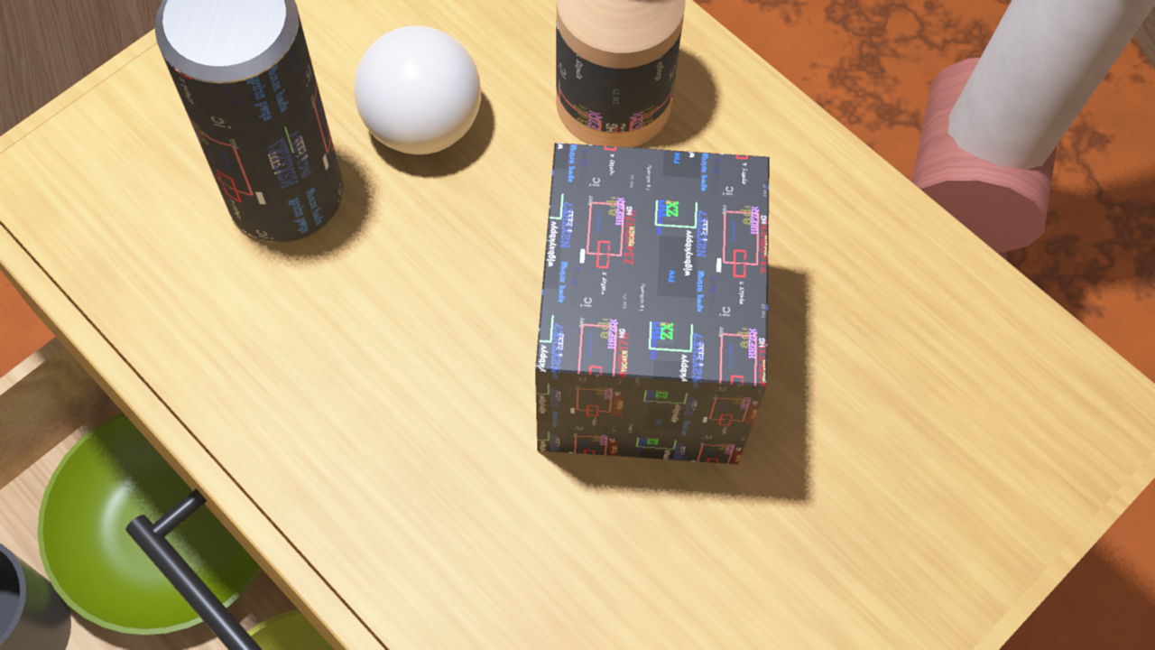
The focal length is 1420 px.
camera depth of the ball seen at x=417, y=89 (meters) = 0.611
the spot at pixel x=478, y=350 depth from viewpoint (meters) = 0.618
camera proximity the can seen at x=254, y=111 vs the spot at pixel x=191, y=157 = can seen at x=254, y=111
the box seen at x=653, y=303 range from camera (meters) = 0.530
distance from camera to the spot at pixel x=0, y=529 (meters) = 0.825
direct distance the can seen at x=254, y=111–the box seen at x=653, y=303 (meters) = 0.168
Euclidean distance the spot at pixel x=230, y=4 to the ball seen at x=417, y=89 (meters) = 0.104
